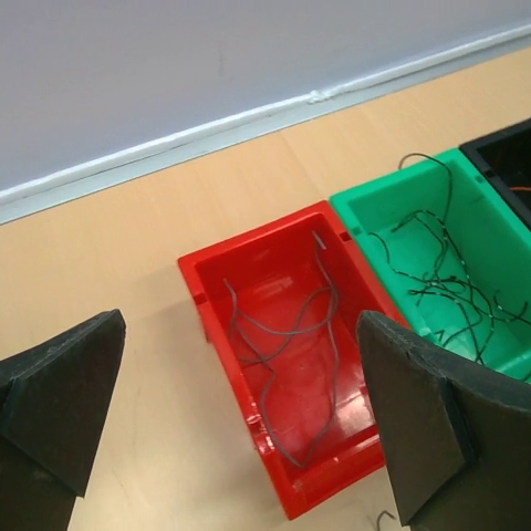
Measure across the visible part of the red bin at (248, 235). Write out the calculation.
Real span ≈ 18.0 cm
Opposite edges: (259, 227), (370, 472)
Span in pixels = √((370 - 259)² + (472 - 227)²) = 269 px
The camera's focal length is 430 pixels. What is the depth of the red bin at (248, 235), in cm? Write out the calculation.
Distance from the camera = focal length × real span / span in pixels = 430 × 18.0 / 269 = 28.8 cm
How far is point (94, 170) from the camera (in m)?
0.43
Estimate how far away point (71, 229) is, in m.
0.40
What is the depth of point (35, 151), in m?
0.40
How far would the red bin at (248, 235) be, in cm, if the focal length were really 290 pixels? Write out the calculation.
Distance from the camera = focal length × real span / span in pixels = 290 × 18.0 / 269 = 19.4 cm
